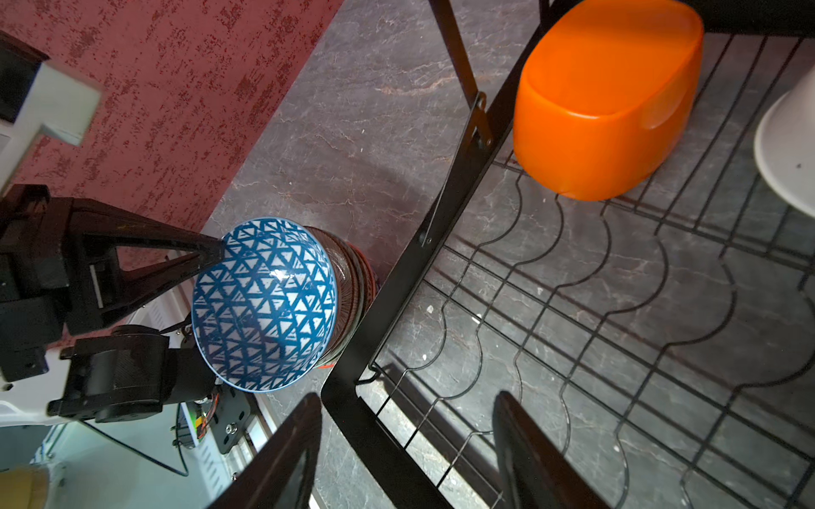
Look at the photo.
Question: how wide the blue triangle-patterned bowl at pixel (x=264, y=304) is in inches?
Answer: Around 4.3 in across.

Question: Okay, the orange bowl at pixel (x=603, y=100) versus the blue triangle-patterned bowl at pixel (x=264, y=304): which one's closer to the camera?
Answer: Pretty sure it's the orange bowl.

